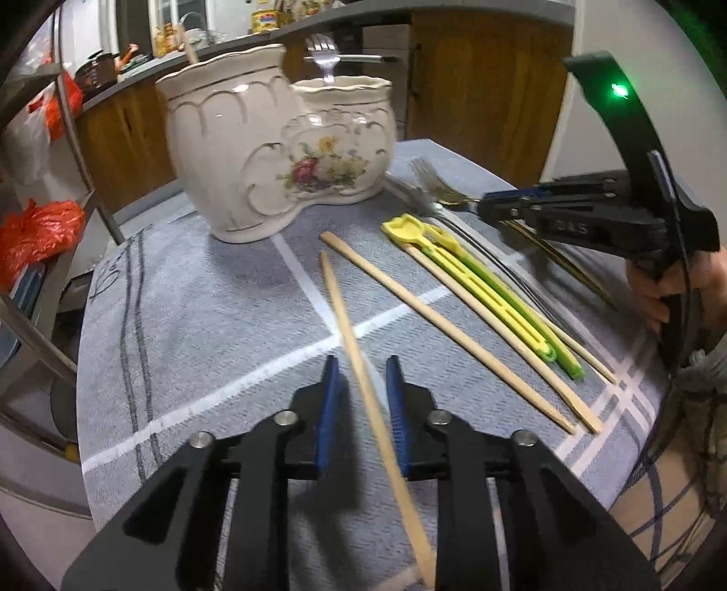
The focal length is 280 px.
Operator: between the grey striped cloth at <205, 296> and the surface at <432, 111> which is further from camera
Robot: The surface at <432, 111>.
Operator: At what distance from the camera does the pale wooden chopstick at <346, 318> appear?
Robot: 14.9 centimeters.
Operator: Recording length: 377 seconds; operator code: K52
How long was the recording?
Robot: The recording was 377 seconds long.
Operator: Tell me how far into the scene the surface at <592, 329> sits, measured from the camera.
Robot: 13.9 centimeters.
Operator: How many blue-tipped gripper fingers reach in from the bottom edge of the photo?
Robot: There are two blue-tipped gripper fingers.
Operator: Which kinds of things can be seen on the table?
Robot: Chopsticks, forks, yellow and green utensils, a floral ceramic holder, a grey cloth
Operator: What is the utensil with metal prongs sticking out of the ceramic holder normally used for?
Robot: It is normally used for picking up food and eating it.
